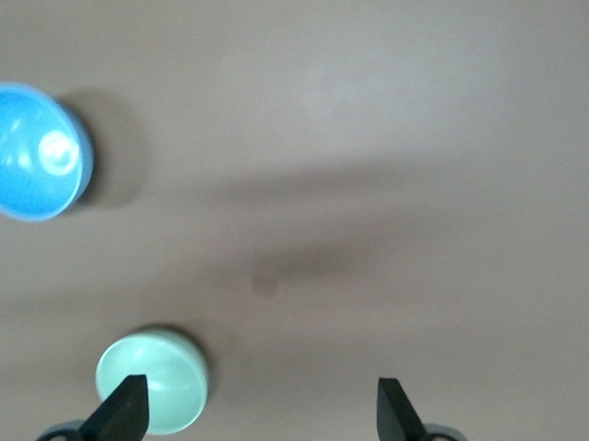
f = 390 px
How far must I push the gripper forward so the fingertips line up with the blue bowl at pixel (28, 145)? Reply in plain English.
The along-axis distance from the fingertips to the blue bowl at pixel (28, 145) works out to 27.3 cm.
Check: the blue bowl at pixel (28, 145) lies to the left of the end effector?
yep
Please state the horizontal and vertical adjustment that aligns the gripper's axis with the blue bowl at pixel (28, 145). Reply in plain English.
The sideways and vertical offset from the gripper's axis to the blue bowl at pixel (28, 145) is 27.1 cm to the left and 13.5 cm up.
